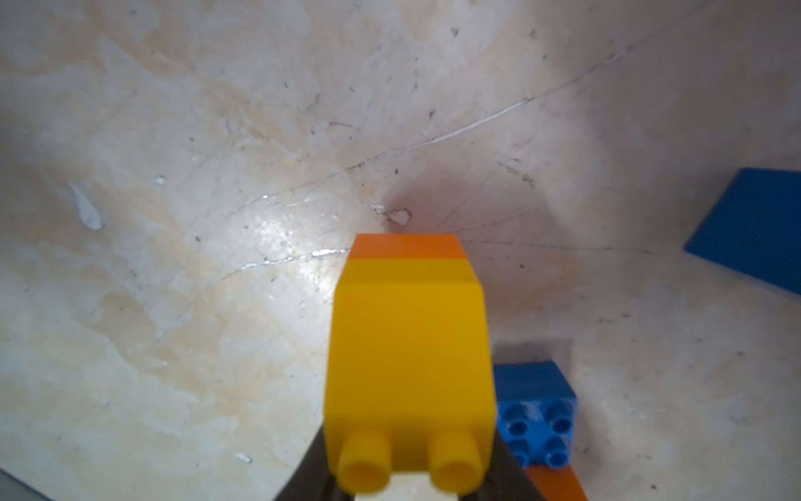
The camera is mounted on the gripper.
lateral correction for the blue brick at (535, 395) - right
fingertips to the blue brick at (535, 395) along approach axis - 11 mm
